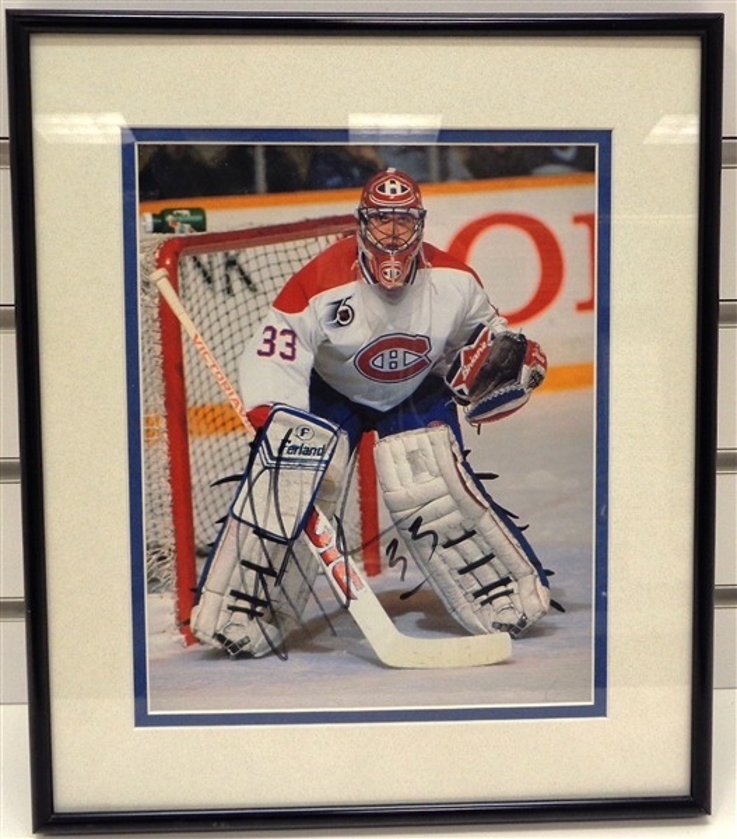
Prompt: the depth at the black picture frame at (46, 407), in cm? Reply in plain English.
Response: The camera is separated from the black picture frame at (46, 407) by 55.1 cm.

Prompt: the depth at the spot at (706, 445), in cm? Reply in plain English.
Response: The camera is separated from the spot at (706, 445) by 56.2 cm.

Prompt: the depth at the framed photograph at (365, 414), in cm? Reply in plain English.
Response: The camera is separated from the framed photograph at (365, 414) by 56.8 cm.

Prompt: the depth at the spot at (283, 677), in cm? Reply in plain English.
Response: The camera is separated from the spot at (283, 677) by 56.3 cm.

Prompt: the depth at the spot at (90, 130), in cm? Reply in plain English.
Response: The camera is separated from the spot at (90, 130) by 54.3 cm.

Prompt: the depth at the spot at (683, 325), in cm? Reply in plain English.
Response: The camera is separated from the spot at (683, 325) by 56.1 cm.

